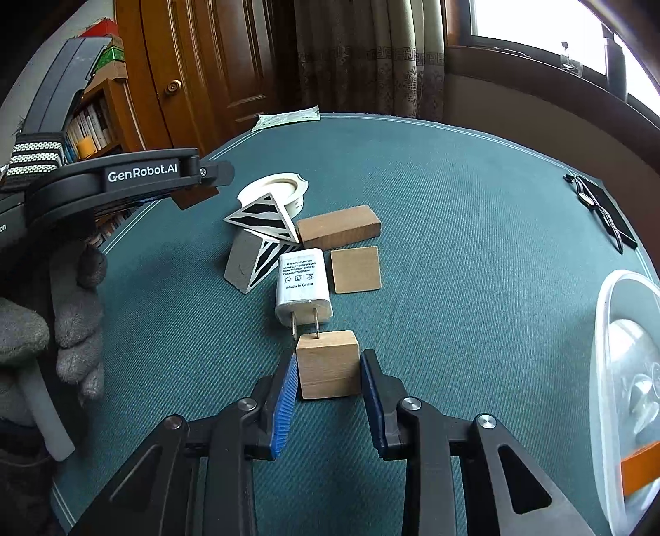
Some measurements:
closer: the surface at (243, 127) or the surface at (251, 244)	The surface at (251, 244).
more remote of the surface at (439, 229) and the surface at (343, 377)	The surface at (439, 229).
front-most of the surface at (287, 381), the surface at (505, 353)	The surface at (287, 381).
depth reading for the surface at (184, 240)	221mm.
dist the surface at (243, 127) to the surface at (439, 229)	1129mm.
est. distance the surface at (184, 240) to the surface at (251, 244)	112mm.
